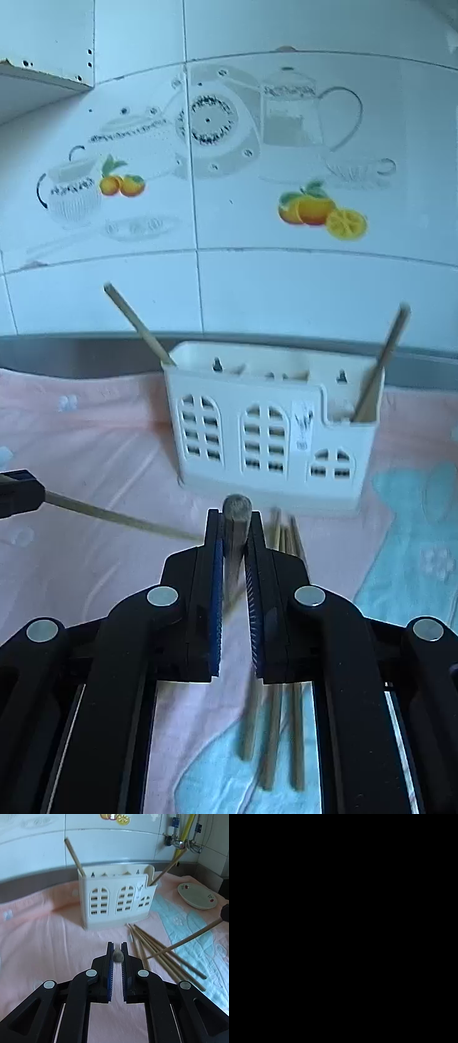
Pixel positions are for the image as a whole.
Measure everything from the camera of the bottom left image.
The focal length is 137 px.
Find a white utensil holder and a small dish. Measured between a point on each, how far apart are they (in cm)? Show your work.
White utensil holder: pixel (116, 899), depth ≈ 30.3 cm
Small dish: pixel (197, 899), depth ≈ 49.9 cm
Gap across the image ≈ 33.7 cm
Depth gap = 49.9 - 30.3 = 19.6 cm
Straight-line distance = √(gap across the image² + depth gap²) = √(33.7² + 19.6²) = 39.0 cm
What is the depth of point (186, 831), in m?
0.436
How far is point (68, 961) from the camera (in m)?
0.256
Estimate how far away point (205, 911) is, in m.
0.448
